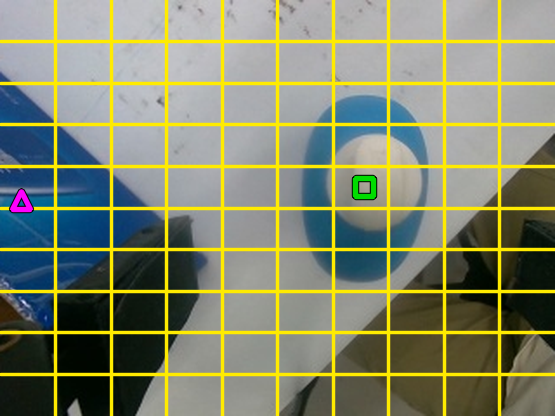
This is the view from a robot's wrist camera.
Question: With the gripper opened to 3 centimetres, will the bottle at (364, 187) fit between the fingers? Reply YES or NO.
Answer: NO

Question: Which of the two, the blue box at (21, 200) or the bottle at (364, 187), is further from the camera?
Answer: the blue box

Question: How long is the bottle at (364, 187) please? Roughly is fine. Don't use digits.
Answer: eight centimetres

